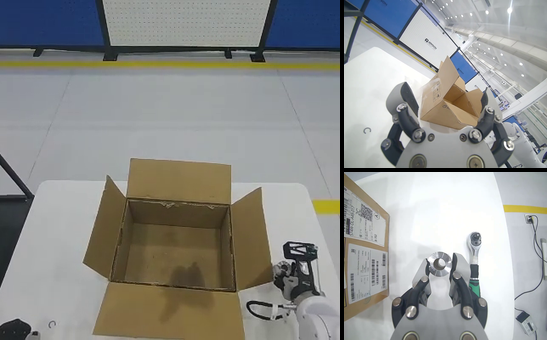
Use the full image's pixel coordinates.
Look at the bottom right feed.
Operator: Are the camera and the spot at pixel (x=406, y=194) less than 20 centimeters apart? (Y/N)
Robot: N
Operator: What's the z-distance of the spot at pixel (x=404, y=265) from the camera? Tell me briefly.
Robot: The spot at pixel (x=404, y=265) sits 25.9 centimeters from the camera.
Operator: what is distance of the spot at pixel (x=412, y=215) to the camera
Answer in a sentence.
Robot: Seen from the camera, the spot at pixel (x=412, y=215) lies at a depth of 26.4 centimeters.
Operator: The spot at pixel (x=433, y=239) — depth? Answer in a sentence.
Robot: The image puts the spot at pixel (x=433, y=239) at a depth of 25.9 centimeters.
